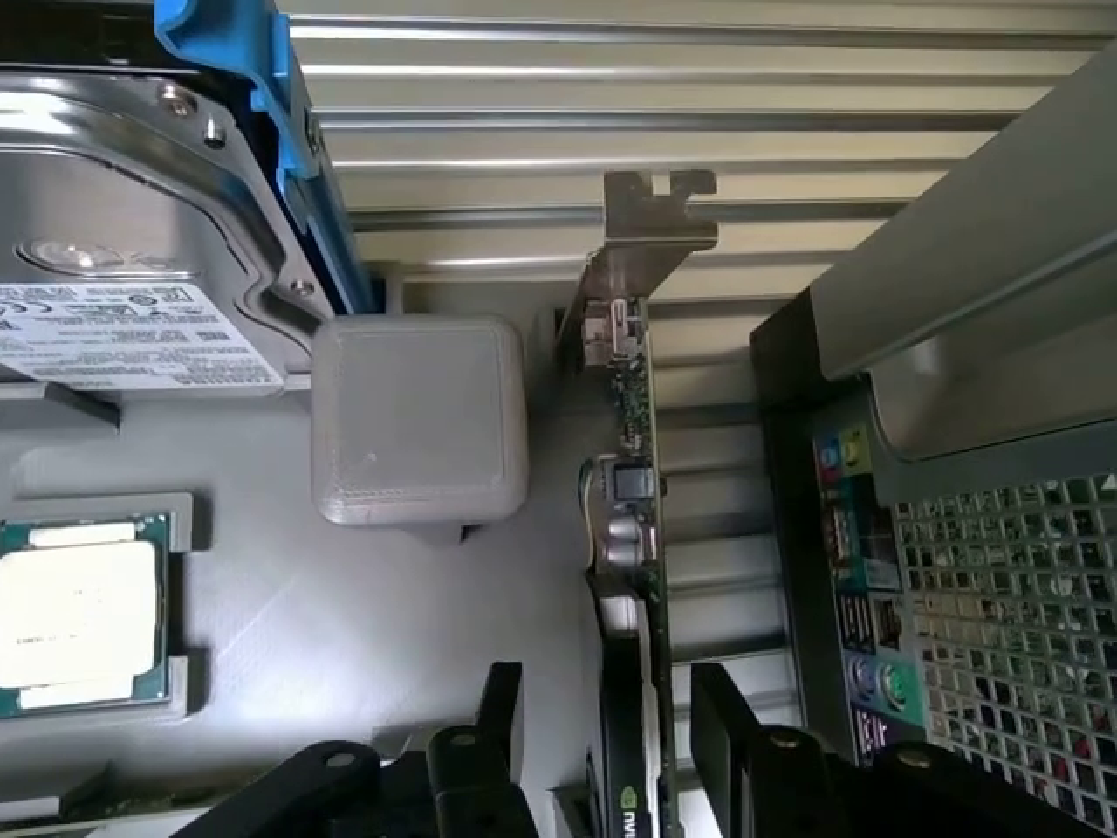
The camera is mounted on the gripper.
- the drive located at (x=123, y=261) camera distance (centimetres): 12
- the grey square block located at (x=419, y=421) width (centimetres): 3
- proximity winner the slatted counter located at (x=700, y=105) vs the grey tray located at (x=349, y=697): grey tray
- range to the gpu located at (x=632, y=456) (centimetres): 16
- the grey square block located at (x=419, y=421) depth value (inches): 4
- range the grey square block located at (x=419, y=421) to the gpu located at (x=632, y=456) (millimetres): 81
